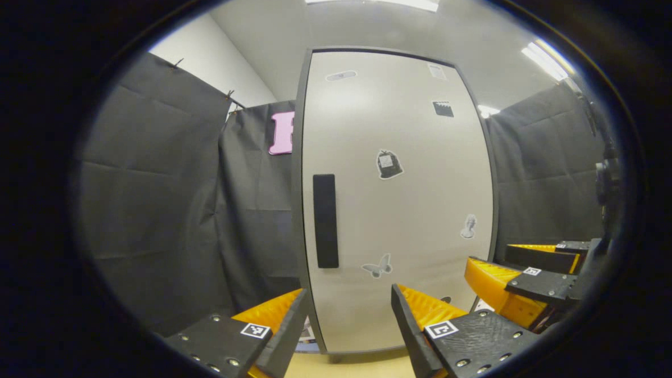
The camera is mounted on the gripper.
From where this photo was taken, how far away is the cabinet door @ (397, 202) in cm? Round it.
The depth is 27 cm.
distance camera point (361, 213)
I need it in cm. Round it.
I'd say 27 cm.
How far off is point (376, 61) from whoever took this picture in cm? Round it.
It's roughly 29 cm from the lens.
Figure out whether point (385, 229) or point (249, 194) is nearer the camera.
Point (385, 229) is closer.
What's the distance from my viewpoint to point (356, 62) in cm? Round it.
Maybe 30 cm.
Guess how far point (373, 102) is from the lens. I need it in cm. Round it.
Roughly 29 cm.
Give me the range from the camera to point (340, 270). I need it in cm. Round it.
Roughly 27 cm.
